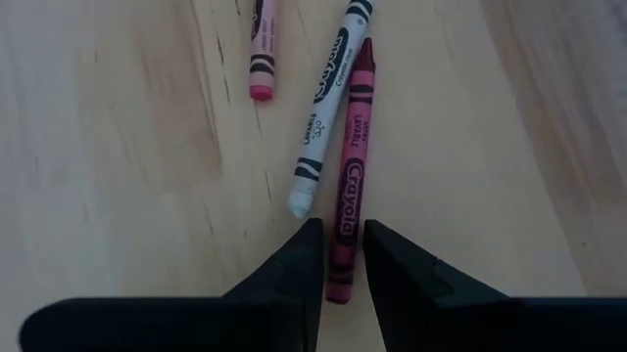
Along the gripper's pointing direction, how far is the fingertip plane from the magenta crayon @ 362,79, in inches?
0.8
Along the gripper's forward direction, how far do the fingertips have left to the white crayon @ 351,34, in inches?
1.1
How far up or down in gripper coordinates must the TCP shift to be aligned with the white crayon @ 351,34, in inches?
up by 2.5
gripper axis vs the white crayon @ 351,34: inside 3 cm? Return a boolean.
False
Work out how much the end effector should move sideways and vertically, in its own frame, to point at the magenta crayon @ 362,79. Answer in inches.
right by 0.2, then up by 1.9
